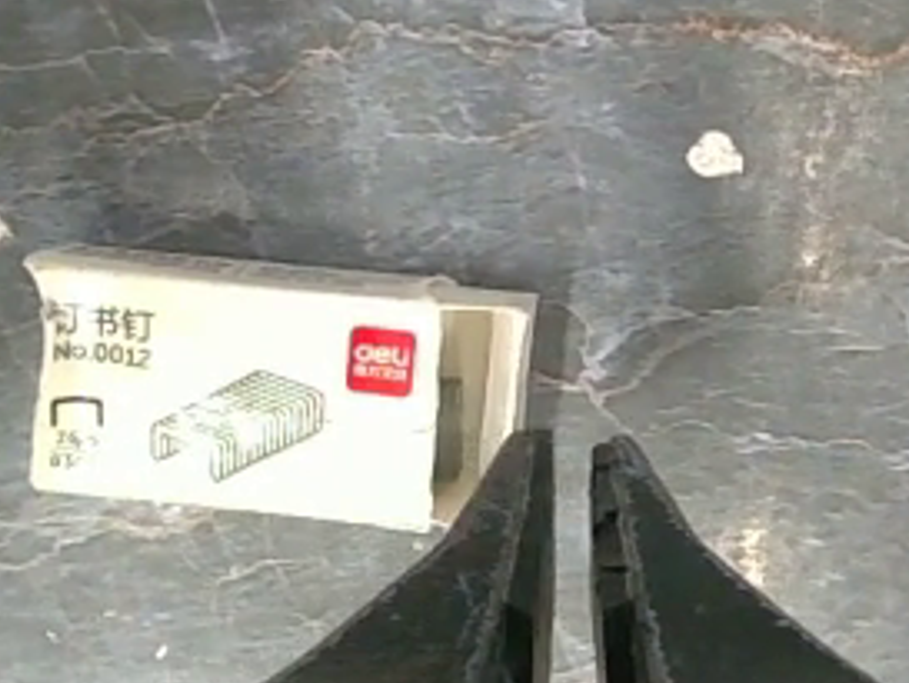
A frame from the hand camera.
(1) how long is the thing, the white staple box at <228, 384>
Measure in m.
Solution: Probably 0.061 metres.
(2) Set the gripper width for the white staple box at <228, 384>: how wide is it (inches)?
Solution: Something like 1.2 inches.
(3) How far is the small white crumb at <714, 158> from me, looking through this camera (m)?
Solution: 0.172 metres from the camera.
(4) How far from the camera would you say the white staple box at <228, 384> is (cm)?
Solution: Estimated at 16.5 centimetres.
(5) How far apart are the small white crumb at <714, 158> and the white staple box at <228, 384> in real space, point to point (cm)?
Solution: Somewhere around 6.9 centimetres.
